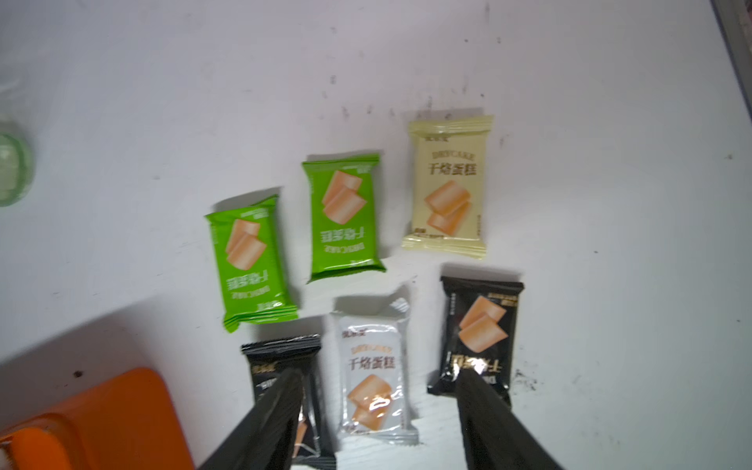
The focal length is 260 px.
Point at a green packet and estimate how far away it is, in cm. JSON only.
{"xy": [244, 232], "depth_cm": 18.1}
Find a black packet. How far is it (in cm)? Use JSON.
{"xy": [489, 361], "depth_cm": 16.7}
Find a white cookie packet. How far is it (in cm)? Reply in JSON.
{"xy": [372, 337], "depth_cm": 17.3}
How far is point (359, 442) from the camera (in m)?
0.187
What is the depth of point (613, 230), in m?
0.178
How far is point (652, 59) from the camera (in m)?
0.179
